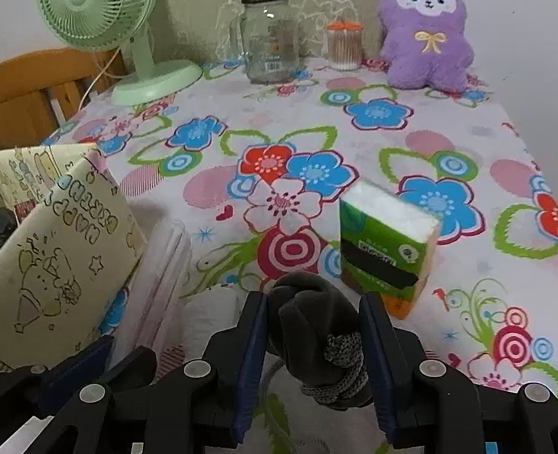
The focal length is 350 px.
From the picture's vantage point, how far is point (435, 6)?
1.268ft

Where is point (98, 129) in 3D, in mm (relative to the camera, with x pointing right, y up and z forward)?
(-279, 145, 472)

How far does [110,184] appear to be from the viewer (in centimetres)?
21.8

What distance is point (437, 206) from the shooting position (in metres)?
0.265

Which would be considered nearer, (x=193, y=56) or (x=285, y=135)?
(x=285, y=135)

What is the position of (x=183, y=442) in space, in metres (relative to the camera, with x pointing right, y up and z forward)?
(-0.019, -0.042, 0.057)

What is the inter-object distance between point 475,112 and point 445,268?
0.272 m

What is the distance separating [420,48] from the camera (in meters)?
0.402

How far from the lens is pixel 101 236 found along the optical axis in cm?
21.3

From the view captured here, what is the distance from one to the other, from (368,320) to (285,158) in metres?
0.258

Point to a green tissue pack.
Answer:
(386, 245)

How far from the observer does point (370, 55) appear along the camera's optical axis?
55.1 cm

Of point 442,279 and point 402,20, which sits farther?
point 402,20

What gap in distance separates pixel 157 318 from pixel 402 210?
0.139 m

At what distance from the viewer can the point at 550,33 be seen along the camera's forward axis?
1.363ft

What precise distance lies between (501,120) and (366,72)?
8.83 inches

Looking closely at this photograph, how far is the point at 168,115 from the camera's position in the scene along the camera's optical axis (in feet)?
1.510

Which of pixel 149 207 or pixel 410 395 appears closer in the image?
pixel 410 395

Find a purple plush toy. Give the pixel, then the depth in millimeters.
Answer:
[426,31], 393 millimeters

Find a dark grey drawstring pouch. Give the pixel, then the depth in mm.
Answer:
[316, 331], 110 mm
